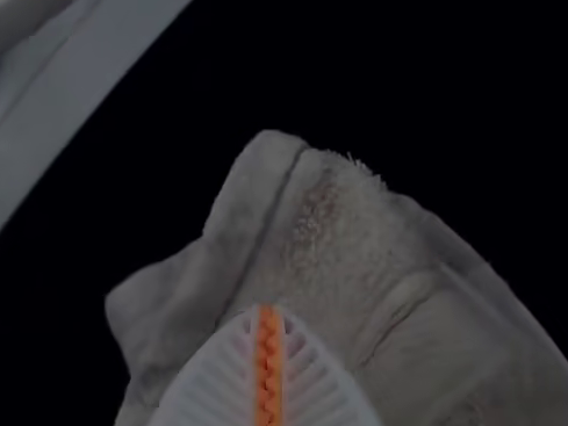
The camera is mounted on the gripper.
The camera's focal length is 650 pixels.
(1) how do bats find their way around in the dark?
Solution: many bats use echolocation, making high-pitched calls and listening for the echoes.
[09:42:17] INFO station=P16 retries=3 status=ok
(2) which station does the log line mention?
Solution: station P16
(3) need distance the spot at <152, 390> to the towel located at <345, 262>
(Unit: millimeters) Answer in a sentence.
Solution: The towel located at <345, 262> lies at a distance from the spot at <152, 390> of about 60 millimeters.
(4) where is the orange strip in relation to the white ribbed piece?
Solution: the orange strip runs down the middle of the white ribbed piece.
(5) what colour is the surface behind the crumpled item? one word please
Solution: black
(6) How far is the spot at <157, 1> from me, looking through this camera, in millimeters? Answer in a sentence.
Solution: The z-distance from the camera to the spot at <157, 1> is 475 millimeters.
(7) Determine the distance from the spot at <177, 303> to the spot at <157, 1>. (Unit: millimeters) Answer in a sentence.
Solution: The actual distance between the spot at <177, 303> and the spot at <157, 1> is close to 377 millimeters.
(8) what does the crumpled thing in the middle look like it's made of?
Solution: soft, fuzzy fabric
